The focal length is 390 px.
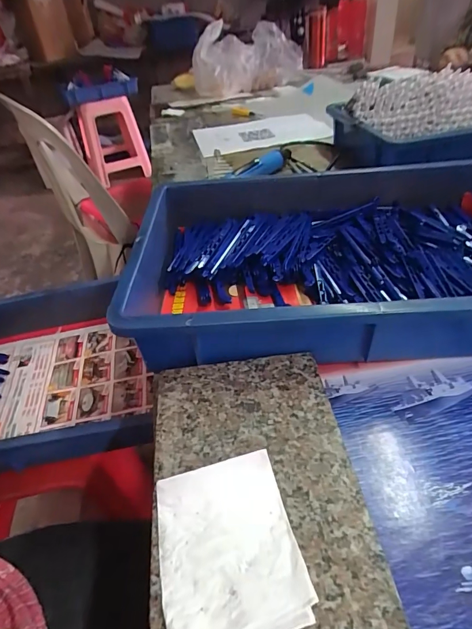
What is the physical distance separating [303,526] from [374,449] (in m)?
0.09

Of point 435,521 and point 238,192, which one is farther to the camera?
point 238,192

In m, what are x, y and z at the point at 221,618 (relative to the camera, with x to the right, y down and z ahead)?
(-0.007, 0.155, 0.199)

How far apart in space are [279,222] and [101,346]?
34.7 centimetres

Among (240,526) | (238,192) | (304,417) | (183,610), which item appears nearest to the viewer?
(183,610)

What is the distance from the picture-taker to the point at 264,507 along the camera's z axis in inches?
9.43

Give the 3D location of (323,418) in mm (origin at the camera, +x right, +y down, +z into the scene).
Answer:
(65, 77, 289)

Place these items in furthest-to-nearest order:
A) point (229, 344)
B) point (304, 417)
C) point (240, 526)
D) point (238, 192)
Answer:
point (238, 192)
point (229, 344)
point (304, 417)
point (240, 526)

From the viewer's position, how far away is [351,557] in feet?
0.72

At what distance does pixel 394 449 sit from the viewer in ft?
0.96

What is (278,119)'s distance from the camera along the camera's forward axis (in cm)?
103.4

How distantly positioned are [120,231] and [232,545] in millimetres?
902

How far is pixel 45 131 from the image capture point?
2.675 ft

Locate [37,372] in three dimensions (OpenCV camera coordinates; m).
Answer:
(-0.314, 0.091, 0.616)

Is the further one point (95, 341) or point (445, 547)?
point (95, 341)

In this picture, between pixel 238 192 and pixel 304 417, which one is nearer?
pixel 304 417

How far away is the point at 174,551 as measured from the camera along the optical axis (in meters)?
0.23

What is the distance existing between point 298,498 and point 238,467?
0.04 meters

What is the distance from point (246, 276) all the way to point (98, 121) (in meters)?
2.38

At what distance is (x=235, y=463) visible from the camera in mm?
254

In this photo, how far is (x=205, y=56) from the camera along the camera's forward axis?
120.9cm

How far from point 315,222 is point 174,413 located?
33.9 centimetres

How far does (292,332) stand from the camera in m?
0.32
